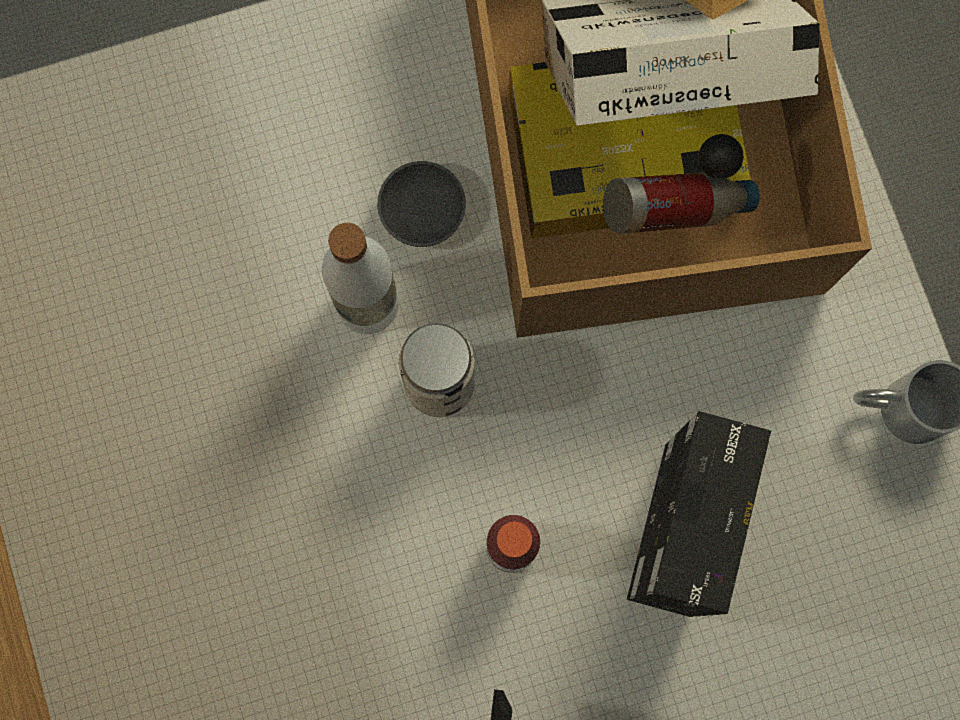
### How far from the camera would you say the bottle at (x=359, y=280) is? No need to be exact. Answer in a sentence.
From the look of it, the bottle at (x=359, y=280) is 1.2 metres from the camera.

### Find the depth of the box at (x=676, y=56). No need to be exact. Answer in a sentence.
From the lens, the box at (x=676, y=56) is about 1.2 metres away.

### Need depth of the mug at (x=925, y=401) from the camera. No need to be exact. Answer in a sentence.
The camera sees the mug at (x=925, y=401) at a depth of 1.4 metres.

### What's the z-distance of the spot at pixel (x=573, y=222) from the camera? No need to be exact. Answer in a sentence.
The camera depth at the spot at pixel (x=573, y=222) is 1.4 metres.

### How far is the jar at (x=437, y=370) from me, looking through this camera? No need to be exact. Answer in a sentence.
The distance between the lens and the jar at (x=437, y=370) is 1.3 metres.

### Judging from the image, how far is the mug at (x=925, y=401) from the jar at (x=437, y=370)? No need to be exact. Answer in a sentence.
The mug at (x=925, y=401) and the jar at (x=437, y=370) sit about 0.5 metres from each other.

